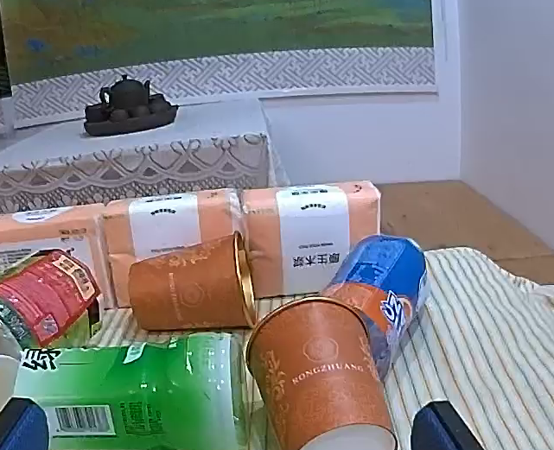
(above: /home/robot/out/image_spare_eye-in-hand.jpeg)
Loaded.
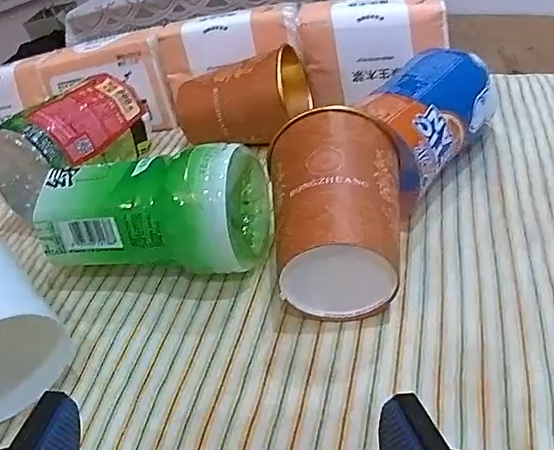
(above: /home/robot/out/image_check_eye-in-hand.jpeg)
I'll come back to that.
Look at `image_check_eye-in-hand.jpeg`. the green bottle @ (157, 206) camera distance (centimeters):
25.3
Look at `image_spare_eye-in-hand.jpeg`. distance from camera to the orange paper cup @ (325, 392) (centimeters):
23.7
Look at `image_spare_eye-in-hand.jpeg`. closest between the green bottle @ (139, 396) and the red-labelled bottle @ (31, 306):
green bottle
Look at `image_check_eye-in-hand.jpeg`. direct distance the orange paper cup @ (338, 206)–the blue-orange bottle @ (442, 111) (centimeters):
11.0
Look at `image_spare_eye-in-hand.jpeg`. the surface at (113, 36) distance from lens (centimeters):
166.0
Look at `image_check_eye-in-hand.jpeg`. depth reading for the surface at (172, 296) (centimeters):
27.8
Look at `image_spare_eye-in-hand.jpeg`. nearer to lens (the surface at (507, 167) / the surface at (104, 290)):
surface at (104, 290)
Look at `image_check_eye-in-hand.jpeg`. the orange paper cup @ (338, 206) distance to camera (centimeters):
22.3
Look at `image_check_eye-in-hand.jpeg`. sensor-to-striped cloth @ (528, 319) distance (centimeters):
22.3
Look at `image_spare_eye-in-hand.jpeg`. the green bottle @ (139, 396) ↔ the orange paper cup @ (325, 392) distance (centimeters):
9.0
